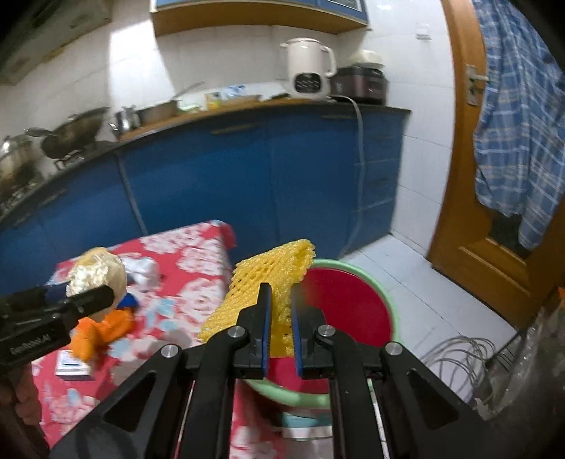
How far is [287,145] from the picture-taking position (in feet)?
2.286

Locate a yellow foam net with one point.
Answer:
(246, 291)

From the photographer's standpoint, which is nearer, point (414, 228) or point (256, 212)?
point (256, 212)

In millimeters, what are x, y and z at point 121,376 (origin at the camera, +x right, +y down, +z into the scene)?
(-214, 191, 182)

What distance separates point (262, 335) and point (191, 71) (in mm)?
1194

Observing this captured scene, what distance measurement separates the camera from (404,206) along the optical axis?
110.8cm

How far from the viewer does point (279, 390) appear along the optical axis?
0.188 m

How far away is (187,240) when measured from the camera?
44.6 cm

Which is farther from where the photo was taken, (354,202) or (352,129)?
(354,202)

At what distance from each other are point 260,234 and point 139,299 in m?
0.553

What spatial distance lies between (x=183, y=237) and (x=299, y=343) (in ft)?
1.490

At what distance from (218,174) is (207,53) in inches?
30.17

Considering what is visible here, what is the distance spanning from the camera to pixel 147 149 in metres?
0.501

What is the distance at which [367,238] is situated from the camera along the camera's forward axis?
3.830 feet

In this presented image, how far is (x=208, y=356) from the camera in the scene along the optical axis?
61mm

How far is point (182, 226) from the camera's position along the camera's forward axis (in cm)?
66.0

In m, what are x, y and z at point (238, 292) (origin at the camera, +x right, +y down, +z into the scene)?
(-0.029, 0.040, 0.142)
